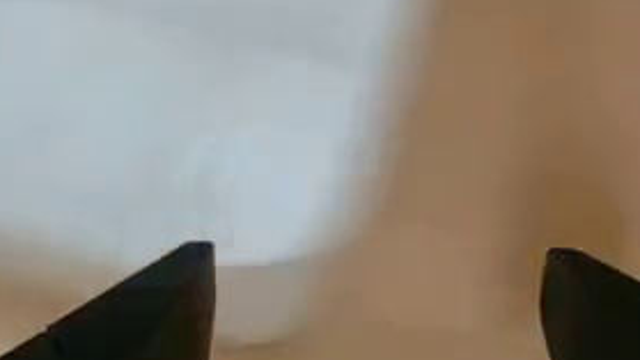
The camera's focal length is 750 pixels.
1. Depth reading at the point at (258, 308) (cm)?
22.8
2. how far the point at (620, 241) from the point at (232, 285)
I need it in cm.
15.0
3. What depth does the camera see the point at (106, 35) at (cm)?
26.8
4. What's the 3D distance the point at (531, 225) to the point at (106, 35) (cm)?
16.9
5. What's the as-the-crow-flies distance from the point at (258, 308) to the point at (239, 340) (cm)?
2.4
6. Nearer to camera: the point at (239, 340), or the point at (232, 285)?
point at (232, 285)
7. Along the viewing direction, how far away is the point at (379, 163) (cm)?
28.5
